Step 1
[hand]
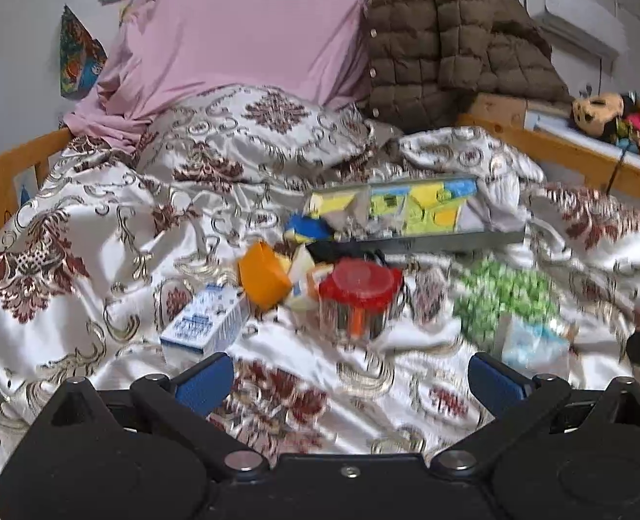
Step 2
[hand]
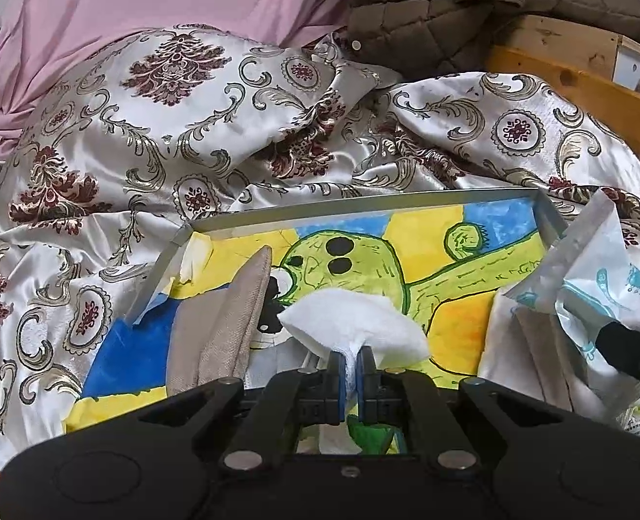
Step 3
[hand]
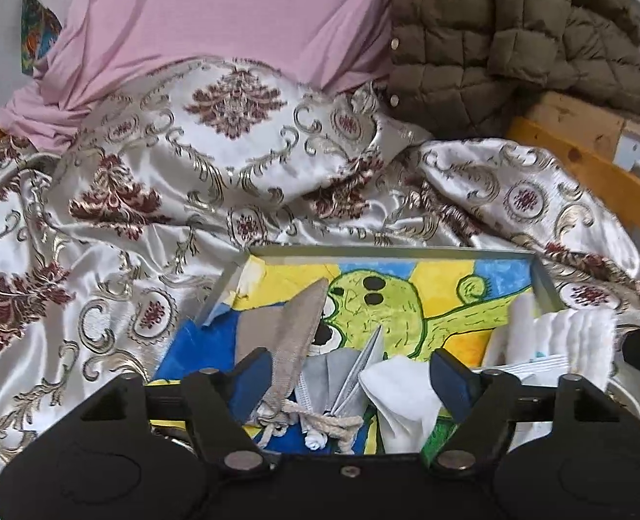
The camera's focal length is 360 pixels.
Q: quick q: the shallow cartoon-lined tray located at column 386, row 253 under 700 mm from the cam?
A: Yes
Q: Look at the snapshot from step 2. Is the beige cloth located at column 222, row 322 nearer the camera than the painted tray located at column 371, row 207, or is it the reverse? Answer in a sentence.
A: The beige cloth is the nearer one.
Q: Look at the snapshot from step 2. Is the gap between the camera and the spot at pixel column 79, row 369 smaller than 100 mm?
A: No
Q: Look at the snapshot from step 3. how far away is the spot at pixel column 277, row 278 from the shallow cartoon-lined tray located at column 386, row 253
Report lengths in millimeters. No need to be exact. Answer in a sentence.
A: It comes to 137 mm.
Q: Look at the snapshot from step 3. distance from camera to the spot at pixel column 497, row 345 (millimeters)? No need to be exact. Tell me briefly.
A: Maybe 297 mm.
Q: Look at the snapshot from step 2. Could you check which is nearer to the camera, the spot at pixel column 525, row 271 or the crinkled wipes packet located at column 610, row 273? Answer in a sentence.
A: The crinkled wipes packet located at column 610, row 273 is closer.
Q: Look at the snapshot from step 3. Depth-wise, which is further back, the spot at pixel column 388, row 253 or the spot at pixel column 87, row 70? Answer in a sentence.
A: The spot at pixel column 87, row 70 is deeper.
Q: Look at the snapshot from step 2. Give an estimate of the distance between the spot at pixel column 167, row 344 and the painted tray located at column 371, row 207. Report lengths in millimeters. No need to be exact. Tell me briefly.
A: Best guess: 226 mm.
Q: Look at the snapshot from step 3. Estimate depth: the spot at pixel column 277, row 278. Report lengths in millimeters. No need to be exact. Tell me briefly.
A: Somewhere near 446 mm.
